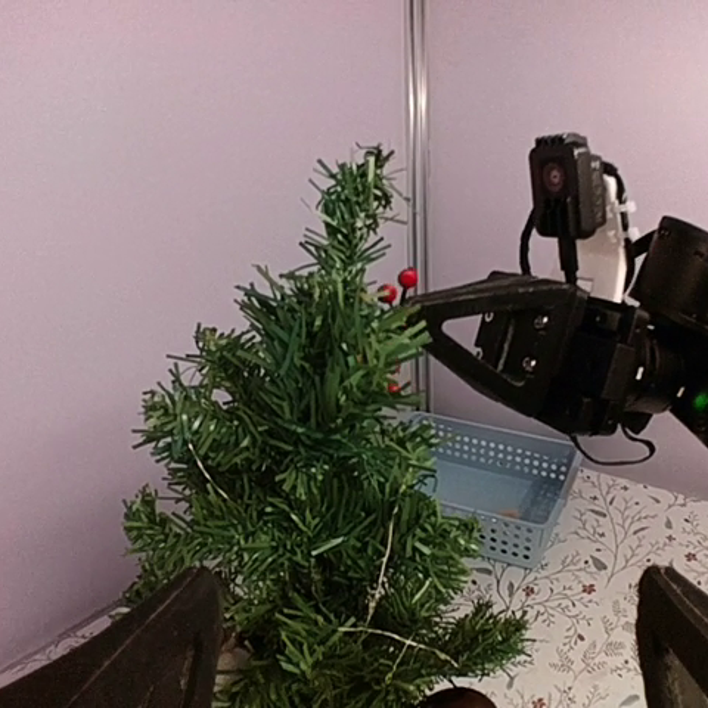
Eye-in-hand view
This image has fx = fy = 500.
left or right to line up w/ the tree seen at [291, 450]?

Left, judging by the image.

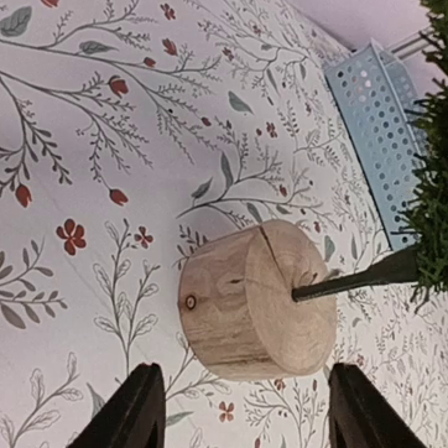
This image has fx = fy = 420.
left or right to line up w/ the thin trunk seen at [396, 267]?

Right, judging by the image.

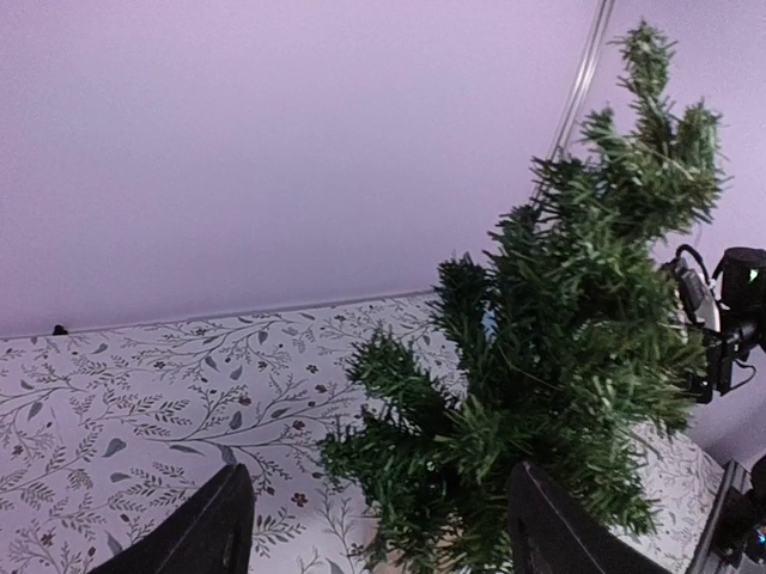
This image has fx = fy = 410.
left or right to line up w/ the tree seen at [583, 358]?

Right, judging by the image.

